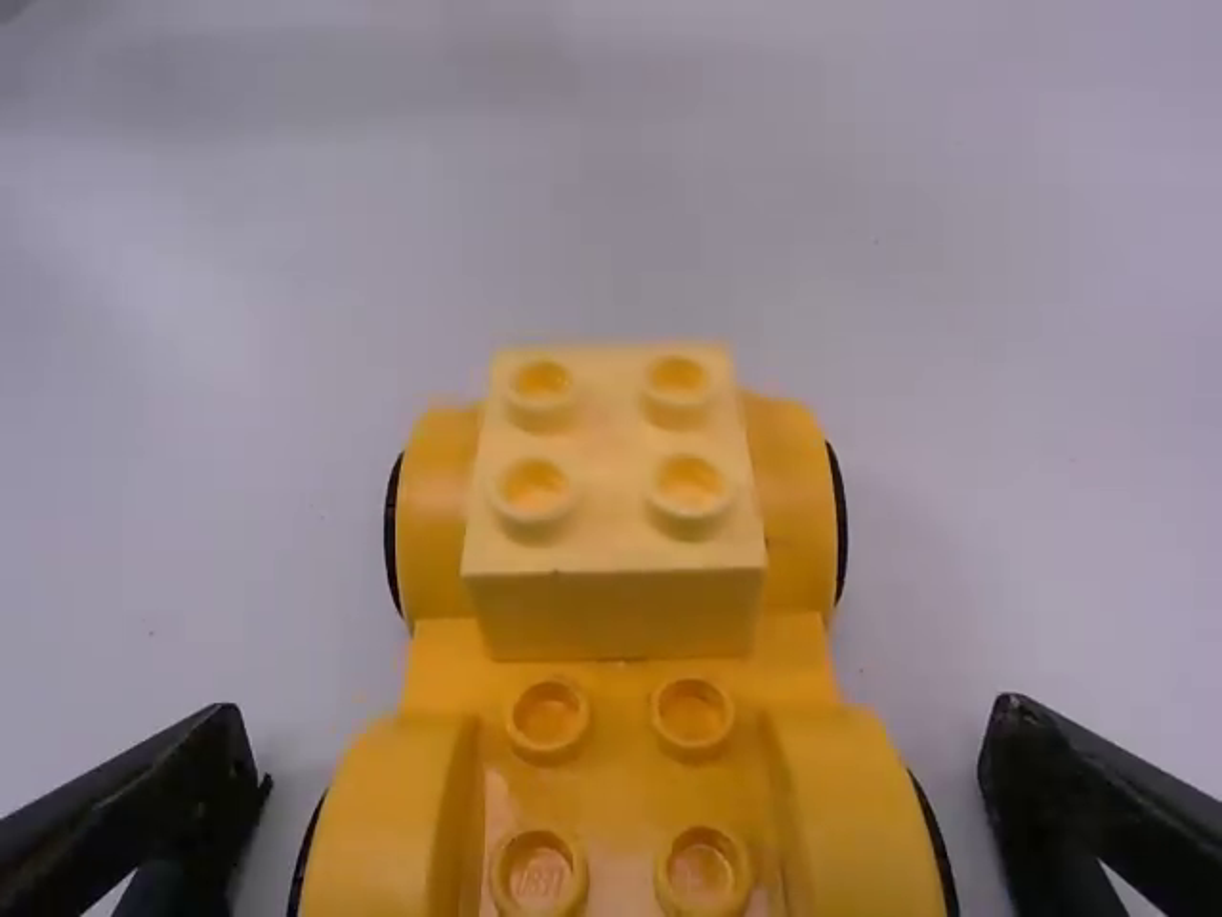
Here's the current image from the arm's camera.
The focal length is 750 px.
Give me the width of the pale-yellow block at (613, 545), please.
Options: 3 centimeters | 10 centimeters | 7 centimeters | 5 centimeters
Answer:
3 centimeters
